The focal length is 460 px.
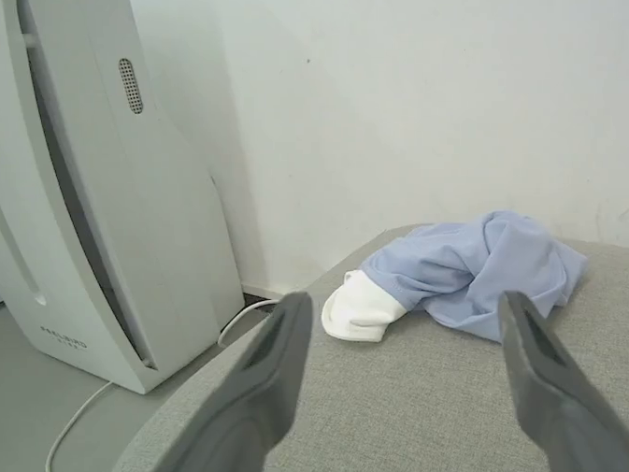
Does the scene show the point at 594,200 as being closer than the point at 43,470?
Yes

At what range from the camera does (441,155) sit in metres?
0.770

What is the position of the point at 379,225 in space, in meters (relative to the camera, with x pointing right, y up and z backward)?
(0.127, 0.020, -0.913)

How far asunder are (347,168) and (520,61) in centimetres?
38.2

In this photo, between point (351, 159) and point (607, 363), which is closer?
point (607, 363)

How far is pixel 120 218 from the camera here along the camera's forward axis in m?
0.853

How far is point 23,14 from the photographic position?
0.699 meters

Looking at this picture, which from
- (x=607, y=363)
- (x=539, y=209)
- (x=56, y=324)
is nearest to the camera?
(x=607, y=363)

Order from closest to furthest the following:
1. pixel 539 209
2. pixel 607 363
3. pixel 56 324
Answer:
pixel 607 363 < pixel 539 209 < pixel 56 324

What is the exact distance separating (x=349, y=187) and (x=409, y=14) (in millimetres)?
340

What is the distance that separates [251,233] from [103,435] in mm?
492

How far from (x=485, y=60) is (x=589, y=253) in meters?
0.352

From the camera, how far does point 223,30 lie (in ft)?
3.090

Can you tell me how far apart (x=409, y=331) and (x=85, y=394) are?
0.868 metres

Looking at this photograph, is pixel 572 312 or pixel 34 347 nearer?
pixel 572 312

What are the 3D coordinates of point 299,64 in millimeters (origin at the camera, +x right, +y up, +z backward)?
(-26, 313, -868)

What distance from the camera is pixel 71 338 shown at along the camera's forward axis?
100.4 centimetres

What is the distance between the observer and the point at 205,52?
995 mm

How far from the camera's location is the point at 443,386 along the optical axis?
0.325 meters

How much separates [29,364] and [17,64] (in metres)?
0.737

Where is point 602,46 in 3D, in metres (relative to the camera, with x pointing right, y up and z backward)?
(0.384, 0.260, -0.557)

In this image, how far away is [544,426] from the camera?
0.070m

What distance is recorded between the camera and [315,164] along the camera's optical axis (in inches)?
37.29
